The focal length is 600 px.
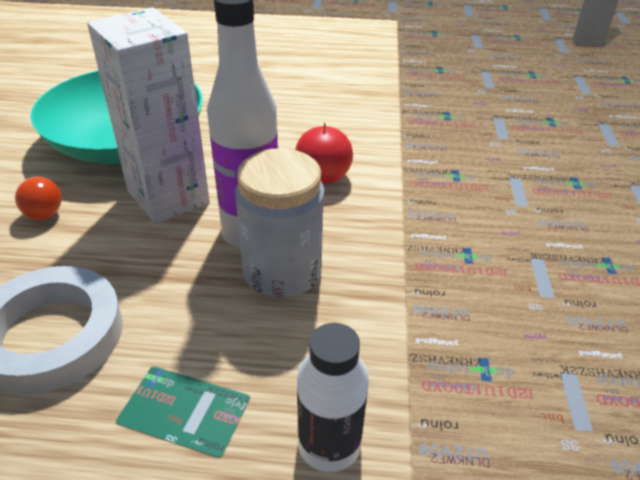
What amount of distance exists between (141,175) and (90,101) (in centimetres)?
23.8

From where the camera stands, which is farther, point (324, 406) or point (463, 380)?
point (463, 380)

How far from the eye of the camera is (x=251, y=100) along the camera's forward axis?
1.589 ft

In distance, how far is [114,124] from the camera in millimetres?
583

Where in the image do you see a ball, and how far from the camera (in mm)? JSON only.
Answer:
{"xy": [38, 198], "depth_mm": 581}

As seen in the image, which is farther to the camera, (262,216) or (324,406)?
(262,216)

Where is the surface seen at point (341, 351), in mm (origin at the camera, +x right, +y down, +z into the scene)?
(13, 65, 349)

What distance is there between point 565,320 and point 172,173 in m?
1.22

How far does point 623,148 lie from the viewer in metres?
2.10

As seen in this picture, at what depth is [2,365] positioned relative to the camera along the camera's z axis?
0.45 metres

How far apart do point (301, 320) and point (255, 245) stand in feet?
0.26

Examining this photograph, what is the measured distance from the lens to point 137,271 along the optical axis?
0.56 m

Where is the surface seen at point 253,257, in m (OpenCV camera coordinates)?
(-0.056, 0.015, 0.504)

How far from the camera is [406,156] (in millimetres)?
2038

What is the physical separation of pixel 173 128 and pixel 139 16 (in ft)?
0.34

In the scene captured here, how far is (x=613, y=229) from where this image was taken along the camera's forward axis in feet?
5.80

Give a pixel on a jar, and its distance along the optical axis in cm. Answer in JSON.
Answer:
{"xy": [280, 221], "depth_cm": 46.8}

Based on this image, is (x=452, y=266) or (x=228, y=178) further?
(x=452, y=266)

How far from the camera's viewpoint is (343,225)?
2.003 ft
